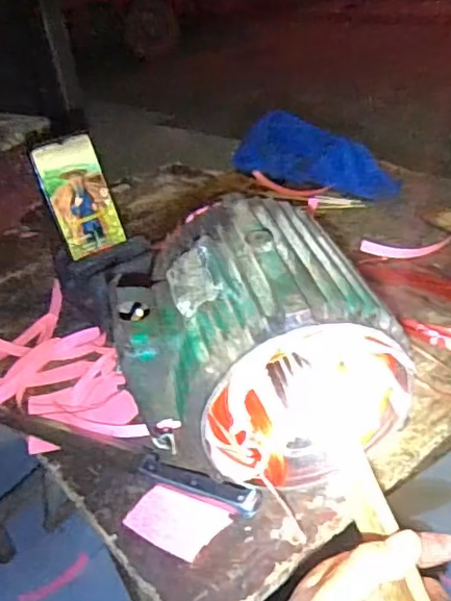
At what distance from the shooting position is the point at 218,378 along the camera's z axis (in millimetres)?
431

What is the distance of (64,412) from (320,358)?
26.0 cm

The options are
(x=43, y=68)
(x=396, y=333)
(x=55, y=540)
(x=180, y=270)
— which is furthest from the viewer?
(x=43, y=68)

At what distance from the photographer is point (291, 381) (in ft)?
1.810

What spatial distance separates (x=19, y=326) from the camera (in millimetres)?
773

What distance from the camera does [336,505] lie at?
51.0 cm

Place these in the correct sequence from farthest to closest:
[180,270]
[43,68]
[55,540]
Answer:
[43,68] → [55,540] → [180,270]

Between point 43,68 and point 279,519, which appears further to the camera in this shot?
point 43,68

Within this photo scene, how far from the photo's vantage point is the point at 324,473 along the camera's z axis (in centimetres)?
52.6

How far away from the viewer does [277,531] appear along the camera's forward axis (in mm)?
490

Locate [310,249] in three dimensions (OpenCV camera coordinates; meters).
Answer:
(0.069, -0.041, 0.510)

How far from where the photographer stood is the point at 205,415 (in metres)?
0.443

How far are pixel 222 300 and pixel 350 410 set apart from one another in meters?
0.167

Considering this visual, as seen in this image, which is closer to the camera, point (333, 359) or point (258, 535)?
point (258, 535)

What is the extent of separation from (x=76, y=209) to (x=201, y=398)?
0.380 m

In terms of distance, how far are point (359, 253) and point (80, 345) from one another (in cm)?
36.8

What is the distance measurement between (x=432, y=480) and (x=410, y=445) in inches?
30.10

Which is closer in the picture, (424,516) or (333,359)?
(333,359)

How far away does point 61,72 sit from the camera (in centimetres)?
142.3

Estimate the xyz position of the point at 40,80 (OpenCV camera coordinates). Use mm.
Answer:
(-406, -479, 1402)

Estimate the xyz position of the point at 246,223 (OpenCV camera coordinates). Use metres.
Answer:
(0.017, -0.064, 0.528)

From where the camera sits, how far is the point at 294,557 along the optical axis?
1.543ft

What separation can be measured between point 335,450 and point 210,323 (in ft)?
0.563
